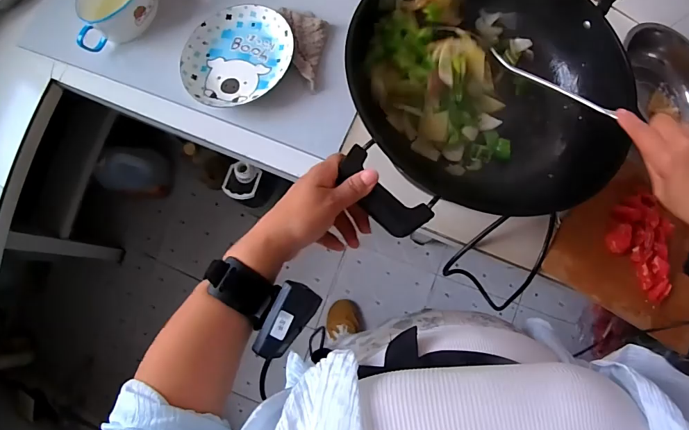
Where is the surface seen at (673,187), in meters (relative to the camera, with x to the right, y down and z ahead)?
(0.252, -0.025, 0.259)

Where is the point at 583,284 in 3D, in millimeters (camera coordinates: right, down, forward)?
(362, 106, 571)

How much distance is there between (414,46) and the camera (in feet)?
1.574

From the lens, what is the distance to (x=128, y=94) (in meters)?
0.650

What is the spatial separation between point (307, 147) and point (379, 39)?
20.5 cm

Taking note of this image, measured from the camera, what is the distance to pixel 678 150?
25.2 centimetres

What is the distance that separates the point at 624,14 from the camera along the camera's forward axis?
65.2 cm

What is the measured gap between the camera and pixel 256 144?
0.623m

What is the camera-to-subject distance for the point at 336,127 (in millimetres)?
637

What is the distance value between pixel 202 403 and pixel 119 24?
24.12 inches

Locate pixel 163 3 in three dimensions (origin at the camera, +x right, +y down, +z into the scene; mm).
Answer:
(-380, -414, 721)

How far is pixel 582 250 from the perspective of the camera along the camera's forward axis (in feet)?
1.931

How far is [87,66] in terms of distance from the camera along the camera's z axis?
664 mm

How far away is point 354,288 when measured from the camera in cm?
131.1
